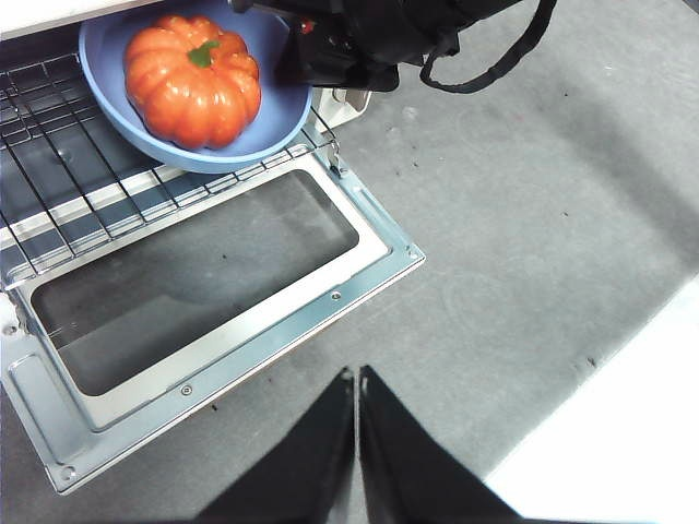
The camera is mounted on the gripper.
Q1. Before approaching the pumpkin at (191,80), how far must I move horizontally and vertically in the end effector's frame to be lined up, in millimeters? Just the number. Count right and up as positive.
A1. [-102, 69]

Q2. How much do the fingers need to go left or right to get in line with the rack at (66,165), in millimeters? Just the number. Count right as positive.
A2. -222

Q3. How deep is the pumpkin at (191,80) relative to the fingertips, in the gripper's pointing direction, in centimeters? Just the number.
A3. 22

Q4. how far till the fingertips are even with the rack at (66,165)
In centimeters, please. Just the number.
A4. 28

